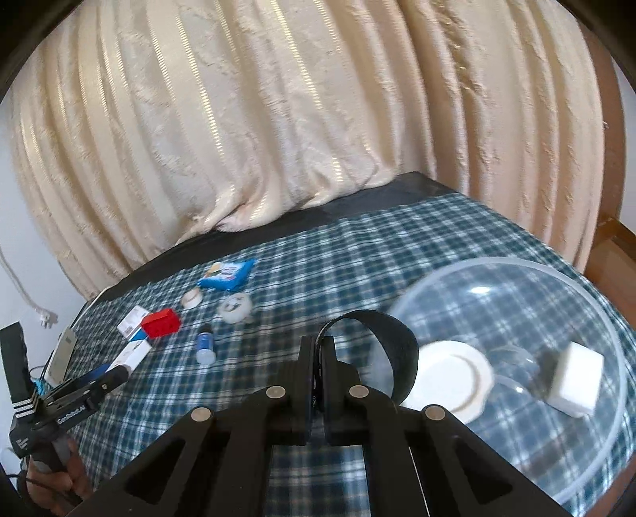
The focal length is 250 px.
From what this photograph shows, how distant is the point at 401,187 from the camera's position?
484mm

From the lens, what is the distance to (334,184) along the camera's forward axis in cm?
49.6

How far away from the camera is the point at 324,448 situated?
149 millimetres

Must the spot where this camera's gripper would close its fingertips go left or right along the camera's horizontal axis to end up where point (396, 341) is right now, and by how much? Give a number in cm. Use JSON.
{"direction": "right", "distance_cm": 4.8}

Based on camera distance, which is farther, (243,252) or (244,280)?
(243,252)

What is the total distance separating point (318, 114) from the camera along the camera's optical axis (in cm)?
42.7

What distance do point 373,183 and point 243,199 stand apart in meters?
0.293

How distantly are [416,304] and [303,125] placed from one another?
432 millimetres

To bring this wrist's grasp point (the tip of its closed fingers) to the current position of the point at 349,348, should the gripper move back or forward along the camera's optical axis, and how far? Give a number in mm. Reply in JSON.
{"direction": "forward", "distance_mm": 86}

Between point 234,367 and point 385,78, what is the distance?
0.562 metres

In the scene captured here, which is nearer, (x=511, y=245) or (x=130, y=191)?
(x=511, y=245)

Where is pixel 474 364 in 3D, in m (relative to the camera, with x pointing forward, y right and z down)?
(0.140, 0.109, 0.060)

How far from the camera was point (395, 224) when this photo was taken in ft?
1.211

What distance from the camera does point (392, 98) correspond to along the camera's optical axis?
388 millimetres

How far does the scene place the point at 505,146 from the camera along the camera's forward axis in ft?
1.670

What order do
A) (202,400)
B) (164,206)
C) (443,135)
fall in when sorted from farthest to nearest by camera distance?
1. (164,206)
2. (443,135)
3. (202,400)

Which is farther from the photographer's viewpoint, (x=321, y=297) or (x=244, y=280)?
(x=244, y=280)

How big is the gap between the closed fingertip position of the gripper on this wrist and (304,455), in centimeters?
9.5

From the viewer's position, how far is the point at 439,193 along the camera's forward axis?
420 mm

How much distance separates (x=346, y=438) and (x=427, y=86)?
0.642m

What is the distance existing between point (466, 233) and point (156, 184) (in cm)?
63.4

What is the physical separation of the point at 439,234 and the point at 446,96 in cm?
37.1

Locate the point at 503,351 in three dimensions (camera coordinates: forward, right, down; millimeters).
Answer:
(158, 156, 61)

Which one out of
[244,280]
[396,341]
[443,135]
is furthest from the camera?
[443,135]

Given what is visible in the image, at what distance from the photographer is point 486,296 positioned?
0.207m

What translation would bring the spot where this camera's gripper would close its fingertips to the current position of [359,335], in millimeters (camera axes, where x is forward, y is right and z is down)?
(95, 37, 16)

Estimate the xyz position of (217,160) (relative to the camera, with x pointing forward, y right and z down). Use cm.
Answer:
(46.0, -22.4, -26.1)
